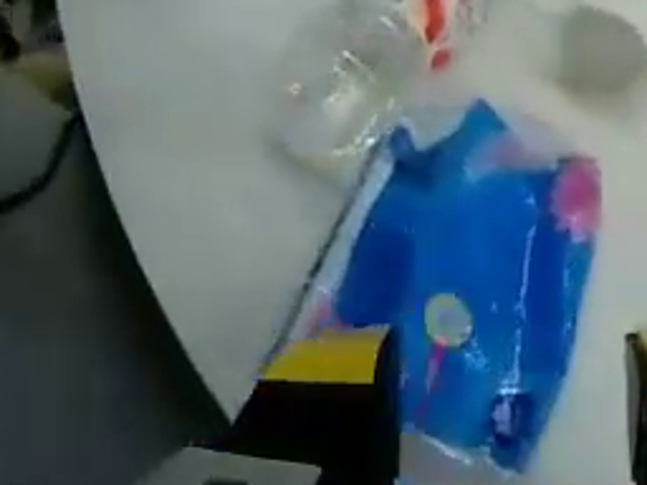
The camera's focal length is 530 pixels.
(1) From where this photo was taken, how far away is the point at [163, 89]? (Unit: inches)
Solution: Maybe 12.1 in.
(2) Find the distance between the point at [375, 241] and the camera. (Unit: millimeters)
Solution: I'd estimate 208 mm.
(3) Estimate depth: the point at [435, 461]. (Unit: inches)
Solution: 7.0 in.
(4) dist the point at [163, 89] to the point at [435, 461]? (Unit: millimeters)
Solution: About 247 mm.
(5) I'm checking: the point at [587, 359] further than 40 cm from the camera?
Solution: No
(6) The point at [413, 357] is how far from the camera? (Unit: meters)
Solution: Approximately 0.176 m.
